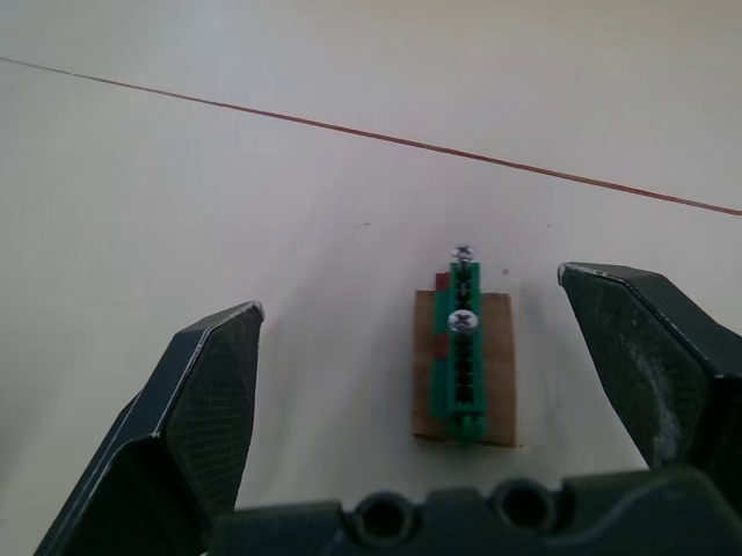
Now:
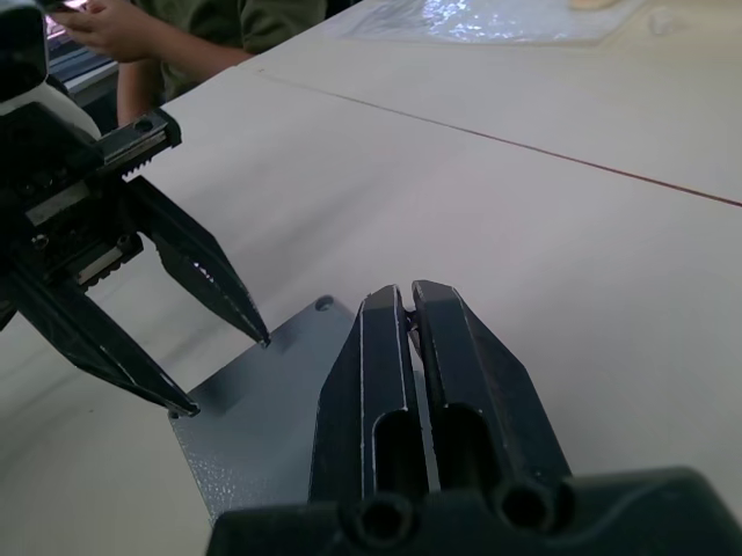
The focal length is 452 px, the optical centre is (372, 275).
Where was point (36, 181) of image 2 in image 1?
out of view
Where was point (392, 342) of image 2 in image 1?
on the gripper
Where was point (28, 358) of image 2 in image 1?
out of view
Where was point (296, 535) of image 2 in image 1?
on the gripper
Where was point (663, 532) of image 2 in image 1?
on the gripper
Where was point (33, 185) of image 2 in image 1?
out of view
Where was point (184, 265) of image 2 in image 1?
moved
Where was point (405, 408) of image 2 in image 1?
on the gripper
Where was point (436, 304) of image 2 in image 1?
on the gripper
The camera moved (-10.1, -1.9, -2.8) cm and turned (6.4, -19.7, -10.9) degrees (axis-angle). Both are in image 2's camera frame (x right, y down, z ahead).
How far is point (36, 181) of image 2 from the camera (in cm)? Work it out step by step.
Match in image 1: out of view, so can't triangulate
Estimated depth: about 13.4 cm
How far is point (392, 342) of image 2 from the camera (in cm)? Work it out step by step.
Match in image 1: it moves with the camera, so can't triangulate
Estimated depth: about 7.5 cm
